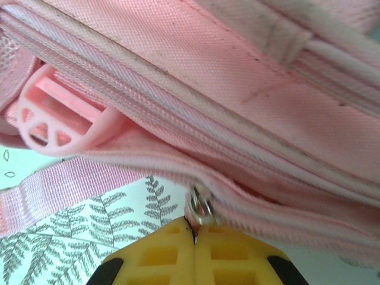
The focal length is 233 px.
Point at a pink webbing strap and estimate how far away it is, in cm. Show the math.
Pixel: (59, 184)
Edges: (54, 164), (71, 204)
Size in pixels = √((71 − 54)² + (204 − 164)²) = 43 px
Physical size ≈ 2.6 cm
Depth = focal length × physical size / size in pixels = 233 × 2.6 / 43 = 14.1 cm
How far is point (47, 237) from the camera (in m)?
0.129
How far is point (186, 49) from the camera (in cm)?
7.4
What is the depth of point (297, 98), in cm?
7.5
